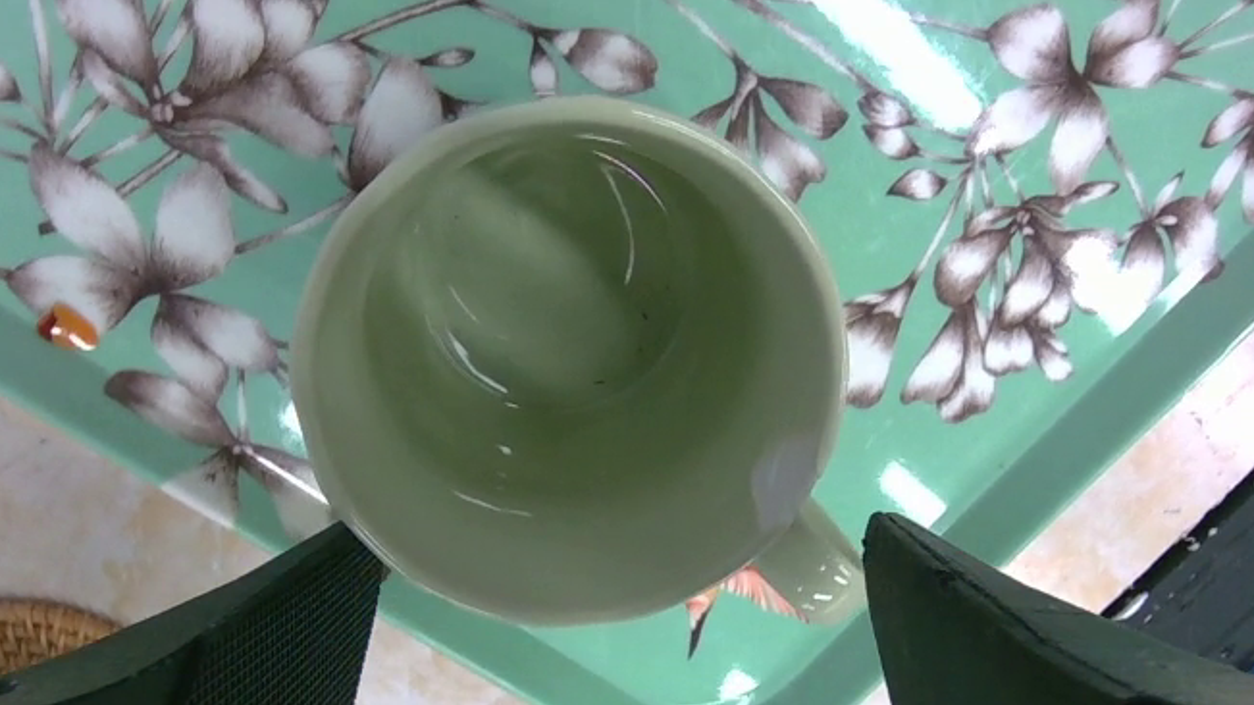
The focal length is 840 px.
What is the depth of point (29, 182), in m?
0.188
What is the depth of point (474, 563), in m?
0.145
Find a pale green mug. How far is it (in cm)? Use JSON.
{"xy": [563, 351], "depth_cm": 18.7}
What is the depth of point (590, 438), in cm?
17.8
